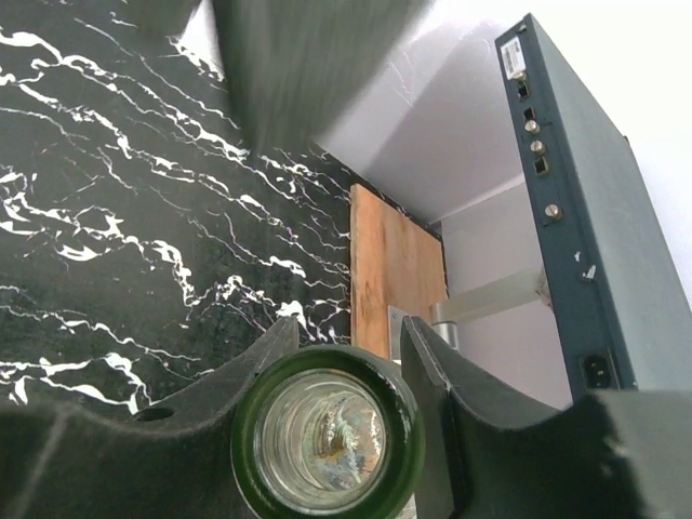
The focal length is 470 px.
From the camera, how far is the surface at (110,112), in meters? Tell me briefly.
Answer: From where the picture was taken, the surface at (110,112) is about 0.422 m away.
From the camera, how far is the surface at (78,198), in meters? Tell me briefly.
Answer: From where the picture was taken, the surface at (78,198) is about 0.374 m away.
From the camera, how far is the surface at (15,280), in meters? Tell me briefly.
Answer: From where the picture was taken, the surface at (15,280) is about 0.322 m away.
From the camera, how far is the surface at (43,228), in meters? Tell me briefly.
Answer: From where the picture was taken, the surface at (43,228) is about 0.347 m away.
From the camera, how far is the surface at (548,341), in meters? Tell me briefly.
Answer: From where the picture was taken, the surface at (548,341) is about 0.661 m away.
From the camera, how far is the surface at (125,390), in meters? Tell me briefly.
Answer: From where the picture was taken, the surface at (125,390) is about 0.352 m away.
